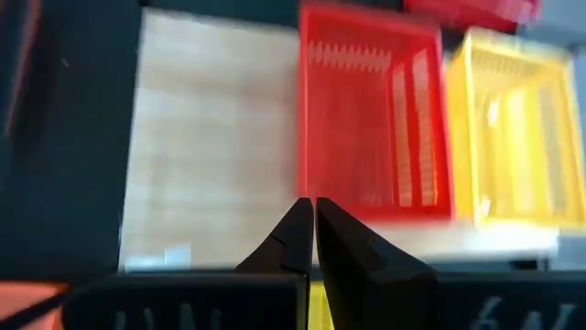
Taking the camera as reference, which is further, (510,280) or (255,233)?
(255,233)

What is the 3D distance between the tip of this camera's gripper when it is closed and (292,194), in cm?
13.6

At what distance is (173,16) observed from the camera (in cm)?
24.6

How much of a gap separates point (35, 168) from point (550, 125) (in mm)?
461

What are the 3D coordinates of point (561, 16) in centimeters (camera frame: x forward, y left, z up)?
(40.4, -37.3, 20.3)

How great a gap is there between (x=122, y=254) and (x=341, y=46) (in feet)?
0.80

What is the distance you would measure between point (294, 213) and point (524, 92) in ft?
1.07

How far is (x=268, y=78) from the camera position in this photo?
0.26 metres

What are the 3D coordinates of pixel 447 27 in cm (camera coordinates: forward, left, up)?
(36.8, -19.8, 17.1)

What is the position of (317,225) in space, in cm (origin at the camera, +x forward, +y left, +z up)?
(9.3, -0.9, -1.9)

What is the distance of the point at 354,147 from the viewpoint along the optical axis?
26.8 cm

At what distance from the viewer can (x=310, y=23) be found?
0.791ft

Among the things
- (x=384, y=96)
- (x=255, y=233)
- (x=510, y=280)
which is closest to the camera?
(x=510, y=280)

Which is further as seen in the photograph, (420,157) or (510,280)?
(420,157)

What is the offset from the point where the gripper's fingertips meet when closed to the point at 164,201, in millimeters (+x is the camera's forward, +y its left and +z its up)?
(111, 103, -9)

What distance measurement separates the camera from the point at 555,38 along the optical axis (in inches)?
15.21

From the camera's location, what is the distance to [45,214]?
234 mm

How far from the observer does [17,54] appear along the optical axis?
0.25 m

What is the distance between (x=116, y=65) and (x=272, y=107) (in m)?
0.15

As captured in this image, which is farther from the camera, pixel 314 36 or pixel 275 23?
pixel 275 23

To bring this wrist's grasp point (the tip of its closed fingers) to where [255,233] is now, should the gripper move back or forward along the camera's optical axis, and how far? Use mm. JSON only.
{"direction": "forward", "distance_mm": 123}

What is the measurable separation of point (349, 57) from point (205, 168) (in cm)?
16.7

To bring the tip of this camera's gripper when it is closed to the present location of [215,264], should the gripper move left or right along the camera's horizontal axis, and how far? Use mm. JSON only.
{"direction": "left", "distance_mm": 66}

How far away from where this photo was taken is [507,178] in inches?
11.80

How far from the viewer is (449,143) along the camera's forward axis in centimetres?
23.3

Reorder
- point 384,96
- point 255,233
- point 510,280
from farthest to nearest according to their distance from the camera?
point 384,96 → point 255,233 → point 510,280

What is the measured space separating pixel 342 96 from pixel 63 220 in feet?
0.84
